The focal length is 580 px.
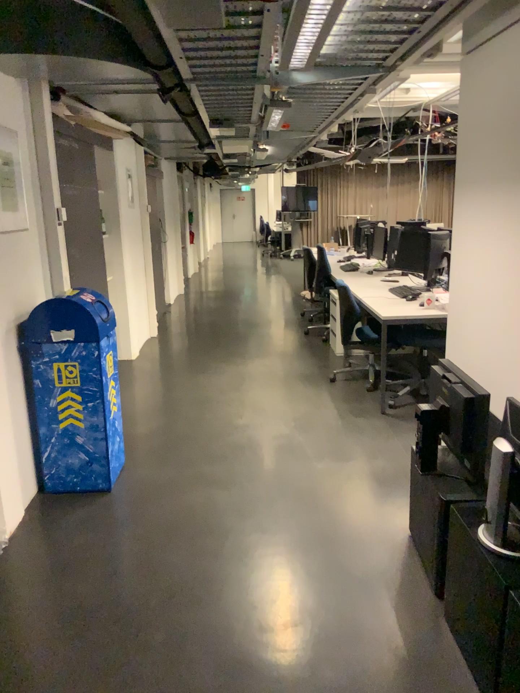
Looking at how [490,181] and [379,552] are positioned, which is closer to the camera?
[490,181]

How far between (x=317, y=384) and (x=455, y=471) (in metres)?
2.64

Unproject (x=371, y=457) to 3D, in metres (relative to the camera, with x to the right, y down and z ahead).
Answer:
(0.68, 0.72, 3.52)

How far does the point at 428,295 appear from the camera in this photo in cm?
431

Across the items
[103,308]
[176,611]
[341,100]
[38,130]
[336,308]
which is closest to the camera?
[176,611]

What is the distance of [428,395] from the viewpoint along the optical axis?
97.0 inches

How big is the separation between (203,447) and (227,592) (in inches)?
57.4

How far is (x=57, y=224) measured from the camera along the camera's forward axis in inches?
128

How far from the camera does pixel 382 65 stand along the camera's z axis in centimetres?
269

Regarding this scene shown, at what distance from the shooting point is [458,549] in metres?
2.01

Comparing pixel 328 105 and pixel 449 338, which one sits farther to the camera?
pixel 328 105

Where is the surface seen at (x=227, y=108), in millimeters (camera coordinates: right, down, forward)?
(-194, -1429, 3582)

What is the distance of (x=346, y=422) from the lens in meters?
4.09

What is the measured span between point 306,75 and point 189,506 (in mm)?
2244

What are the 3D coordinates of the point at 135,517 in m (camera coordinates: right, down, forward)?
(-0.62, 0.90, 2.90)

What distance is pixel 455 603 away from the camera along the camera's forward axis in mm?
2000

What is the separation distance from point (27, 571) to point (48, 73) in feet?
7.61

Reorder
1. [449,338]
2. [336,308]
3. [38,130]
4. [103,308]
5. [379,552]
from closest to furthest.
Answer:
[449,338], [379,552], [38,130], [103,308], [336,308]

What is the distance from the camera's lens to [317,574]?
243 cm

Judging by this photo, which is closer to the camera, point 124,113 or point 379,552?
point 379,552

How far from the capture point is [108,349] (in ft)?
10.6

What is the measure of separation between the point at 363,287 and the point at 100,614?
3309 mm

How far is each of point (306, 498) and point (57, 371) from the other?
147 centimetres
